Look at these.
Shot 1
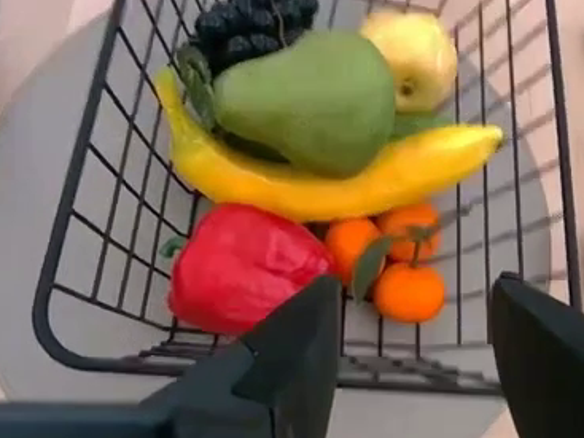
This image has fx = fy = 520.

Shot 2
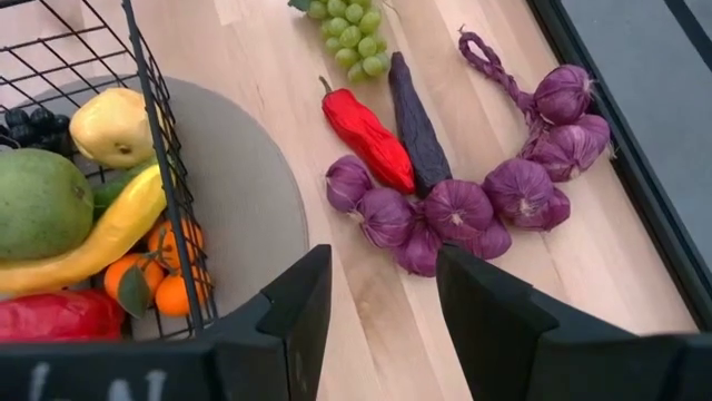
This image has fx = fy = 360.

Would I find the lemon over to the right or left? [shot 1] Right
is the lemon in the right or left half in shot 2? Left
